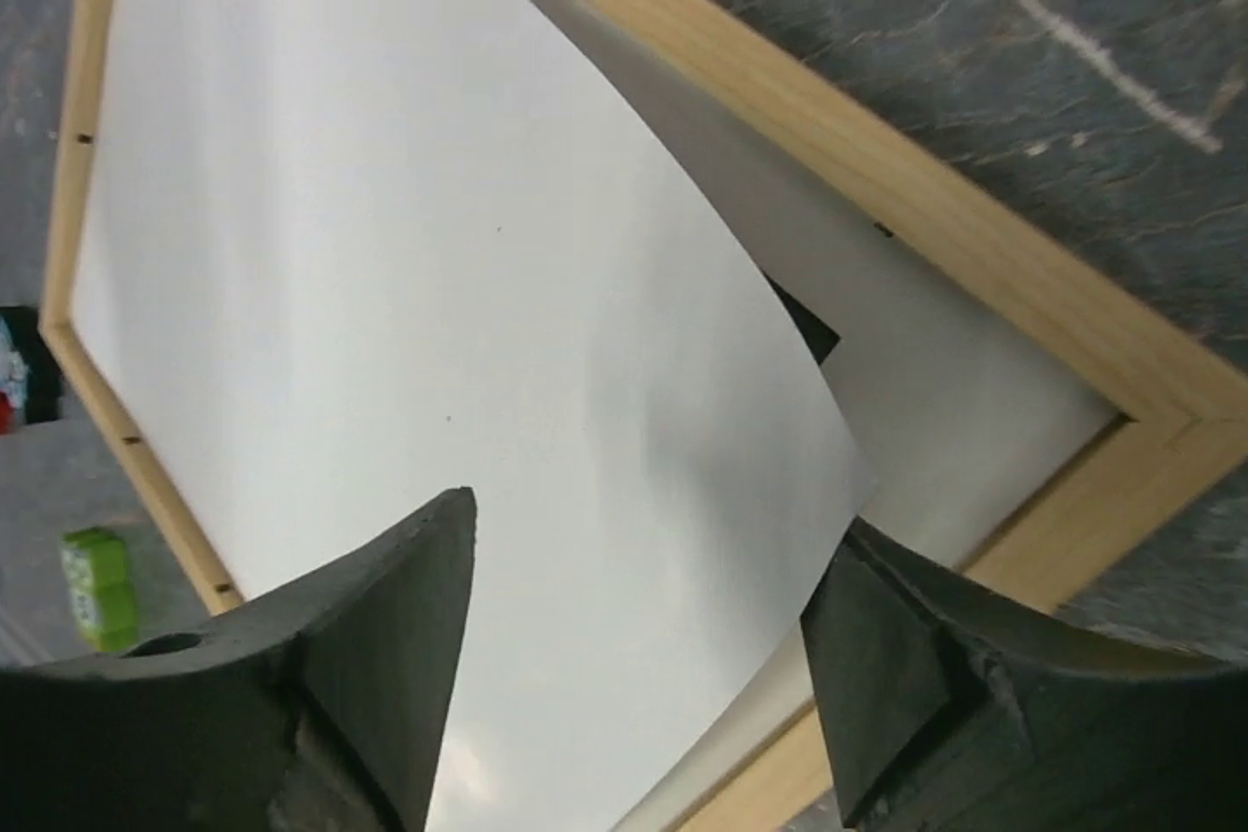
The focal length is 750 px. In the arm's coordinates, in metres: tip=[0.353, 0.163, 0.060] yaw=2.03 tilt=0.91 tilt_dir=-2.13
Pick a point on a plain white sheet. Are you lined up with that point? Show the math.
Plain white sheet: pixel (425, 295)
Where the gripper would land, going straight down: (729, 465)
Gap right in the image: about -0.119 m
Gap up in the image: about 0.042 m
Image right, in the arm's axes = (cos(yaw), sin(yaw)) = (cos(2.03), sin(2.03)) = (-0.443, 0.896)
Image up, in the arm's axes = (-sin(yaw), cos(yaw)) = (-0.896, -0.443)
Move = gap right * image right + gap up * image up = -0.119 * (-0.443, 0.896) + 0.042 * (-0.896, -0.443) = (0.015, -0.125) m
Target = tip + move = (0.353, 0.163) + (0.015, -0.125) = (0.368, 0.038) m
Distance to move = sqrt(0.015^2 + (-0.125)^2) = 0.126 m
Lined up (within 0.02 m)? 0.126 >= 0.02, so no
